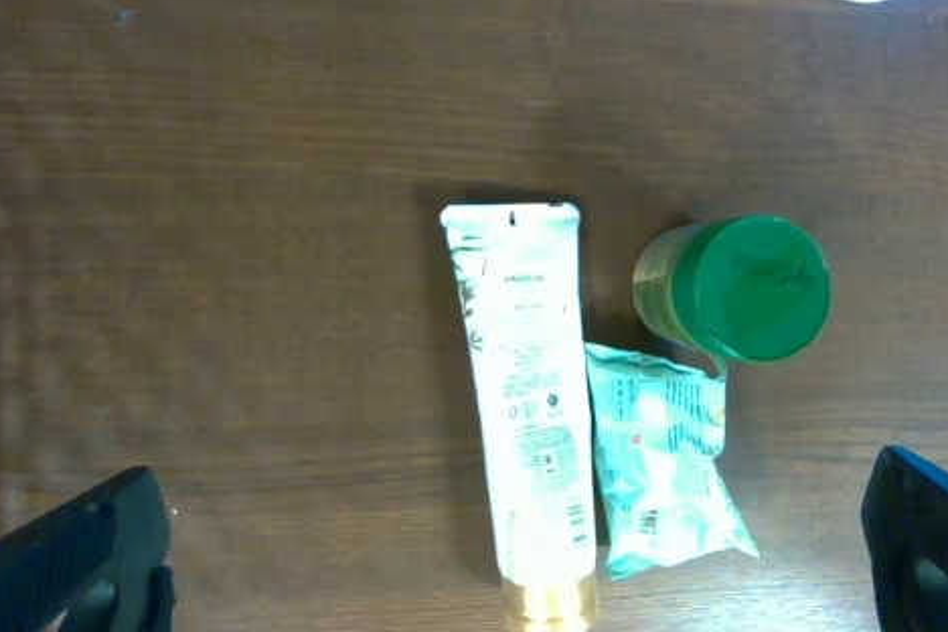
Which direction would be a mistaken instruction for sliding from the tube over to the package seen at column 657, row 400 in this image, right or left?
left
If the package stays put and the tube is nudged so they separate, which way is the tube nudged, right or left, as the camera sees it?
left
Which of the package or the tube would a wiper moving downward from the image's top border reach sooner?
the tube
